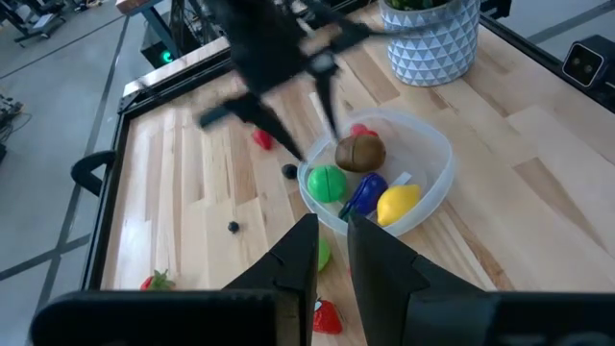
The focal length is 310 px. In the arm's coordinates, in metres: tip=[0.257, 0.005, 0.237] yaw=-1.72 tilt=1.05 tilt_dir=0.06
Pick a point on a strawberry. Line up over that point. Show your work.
Strawberry: at (328, 325)
Going straight down, the gripper lands: below the image
Offset right in the image ≈ -0.075 m
Offset up in the image ≈ 0.023 m
Image right, in the arm's axes = (cos(yaw), sin(yaw)) = (cos(-1.72), sin(-1.72)) = (-0.149, -0.989)
Image up, in the arm's axes = (-sin(yaw), cos(yaw)) = (0.989, -0.149)
Move = offset right × image right + offset up × image up = -0.075 × (-0.149, -0.989) + 0.023 × (0.989, -0.149) = (0.034, 0.071) m
Goal = tip + move = (0.257, 0.005) + (0.034, 0.071) = (0.291, 0.076) m
Distance to move = √(0.034² + 0.071²) = 0.079 m
Lined up to begin with (within 0.02 m)? 0.079 ≥ 0.02, so no
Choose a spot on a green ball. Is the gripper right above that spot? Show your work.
Green ball: at (328, 177)
Going straight down, the gripper lands: below the image
Offset right in the image ≈ -0.057 m
Offset up in the image ≈ 0.178 m
Image right, in the arm's axes = (cos(yaw), sin(yaw)) = (cos(-1.72), sin(-1.72)) = (-0.149, -0.989)
Image up, in the arm's axes = (-sin(yaw), cos(yaw)) = (0.989, -0.149)
Move = offset right × image right + offset up × image up = -0.057 × (-0.149, -0.989) + 0.178 × (0.989, -0.149) = (0.185, 0.030) m
Goal = tip + move = (0.257, 0.005) + (0.185, 0.030) = (0.442, 0.035) m
Distance to move = √(0.185² + 0.030²) = 0.187 m
Lined up (within 0.02 m)? 0.187 ≥ 0.02, so no
